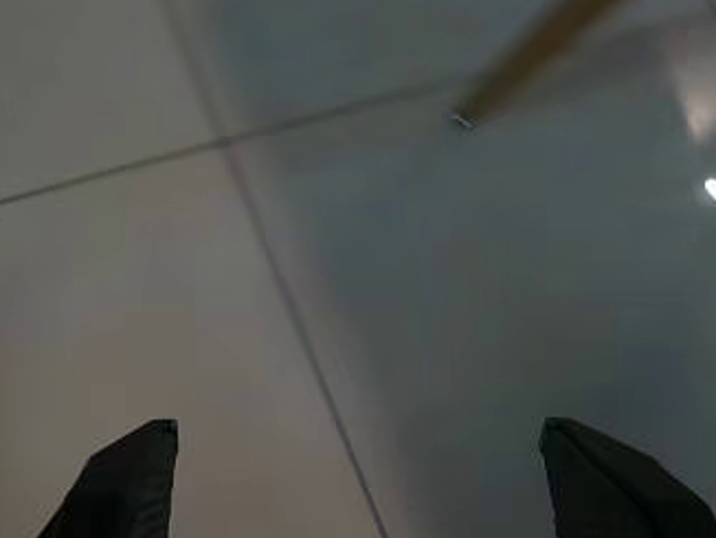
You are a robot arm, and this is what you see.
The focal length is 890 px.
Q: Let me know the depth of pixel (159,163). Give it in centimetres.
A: 85.9 centimetres.
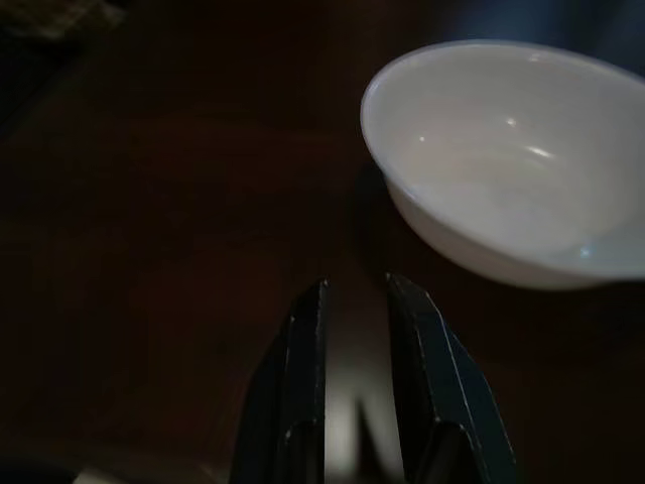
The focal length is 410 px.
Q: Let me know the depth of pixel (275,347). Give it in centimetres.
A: 7.9 centimetres.
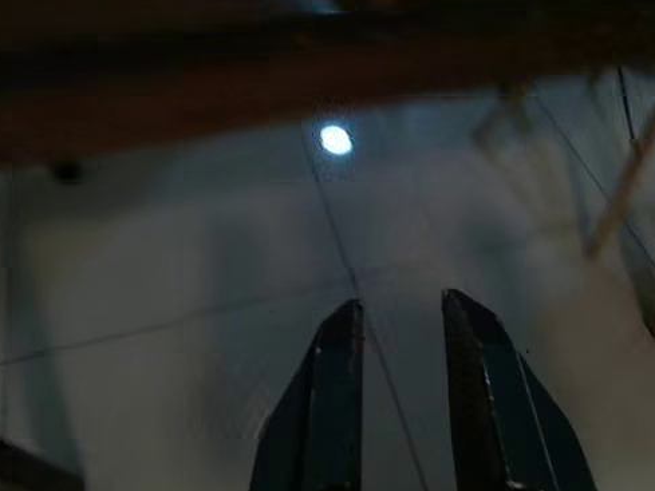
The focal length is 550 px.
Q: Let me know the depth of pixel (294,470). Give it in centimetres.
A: 7.1 centimetres.
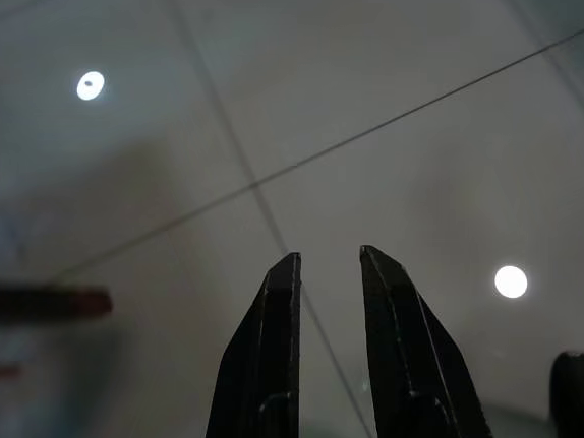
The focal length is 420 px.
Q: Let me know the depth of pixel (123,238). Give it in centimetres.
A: 81.4 centimetres.
